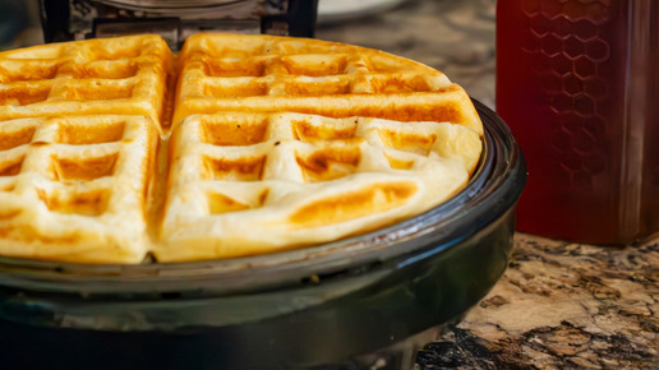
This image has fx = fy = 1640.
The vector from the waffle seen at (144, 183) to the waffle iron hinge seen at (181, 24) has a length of 13.6 cm.
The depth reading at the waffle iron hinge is 58.4 cm.
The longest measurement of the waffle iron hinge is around 9.6 cm.
